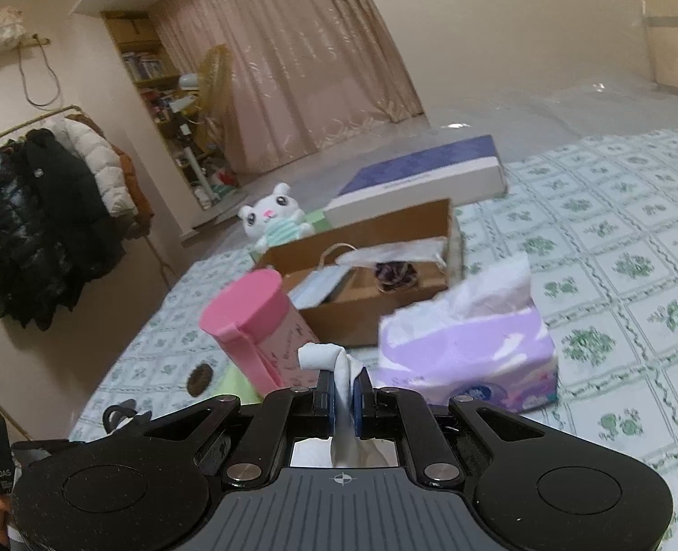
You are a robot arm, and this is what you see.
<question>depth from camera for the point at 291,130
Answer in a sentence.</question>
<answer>Measured from the camera, the point at 291,130 is 214.1 cm away.</answer>
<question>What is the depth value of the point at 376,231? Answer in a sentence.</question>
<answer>From where the picture was taken, the point at 376,231 is about 53.1 cm away.</answer>
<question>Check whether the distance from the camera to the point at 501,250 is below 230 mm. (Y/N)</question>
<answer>N.</answer>
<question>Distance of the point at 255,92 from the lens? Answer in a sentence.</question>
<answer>The point at 255,92 appears at a camera distance of 204.1 cm.</answer>
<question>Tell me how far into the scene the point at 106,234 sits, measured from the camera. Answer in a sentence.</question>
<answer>Seen from the camera, the point at 106,234 lies at a depth of 101.8 cm.</answer>
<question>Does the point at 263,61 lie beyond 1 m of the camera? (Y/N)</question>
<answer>Y.</answer>
